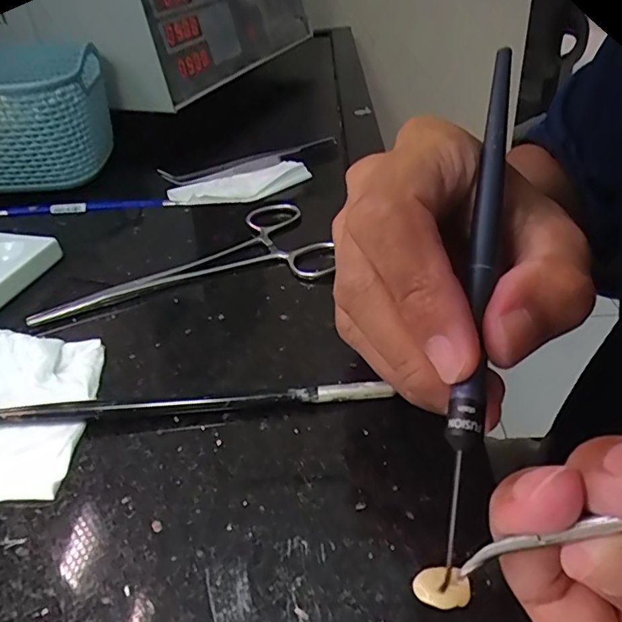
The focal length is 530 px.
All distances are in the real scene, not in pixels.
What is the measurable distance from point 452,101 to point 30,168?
2.738 feet

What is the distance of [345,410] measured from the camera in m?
0.184

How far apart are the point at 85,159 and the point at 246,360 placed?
273 millimetres

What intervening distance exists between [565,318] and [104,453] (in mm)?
148

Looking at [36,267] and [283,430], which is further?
[36,267]

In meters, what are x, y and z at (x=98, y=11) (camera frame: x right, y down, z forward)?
(-0.162, -0.229, 0.401)

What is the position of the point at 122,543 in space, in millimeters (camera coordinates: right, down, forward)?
(-54, 67, 151)

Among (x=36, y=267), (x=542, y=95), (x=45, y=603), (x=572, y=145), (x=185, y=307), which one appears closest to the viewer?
(x=45, y=603)

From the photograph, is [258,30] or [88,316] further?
[258,30]

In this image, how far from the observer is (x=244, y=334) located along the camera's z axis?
222 millimetres

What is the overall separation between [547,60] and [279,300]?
49.95 inches

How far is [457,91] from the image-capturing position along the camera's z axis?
3.301 feet

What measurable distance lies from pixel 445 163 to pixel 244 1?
1.637 feet

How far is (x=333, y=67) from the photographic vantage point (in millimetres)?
731

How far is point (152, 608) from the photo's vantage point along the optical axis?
0.136 meters

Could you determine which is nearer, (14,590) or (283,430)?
(14,590)

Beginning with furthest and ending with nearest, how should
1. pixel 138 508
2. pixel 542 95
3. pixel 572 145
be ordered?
pixel 542 95 > pixel 572 145 > pixel 138 508

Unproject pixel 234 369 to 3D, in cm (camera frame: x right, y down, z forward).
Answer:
(-3.0, 2.3, 20.5)

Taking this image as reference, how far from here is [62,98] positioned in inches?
14.25

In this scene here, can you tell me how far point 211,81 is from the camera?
1.645ft

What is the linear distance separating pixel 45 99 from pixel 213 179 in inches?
4.77

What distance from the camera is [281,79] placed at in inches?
24.70

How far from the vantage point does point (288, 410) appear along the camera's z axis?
18.4 centimetres
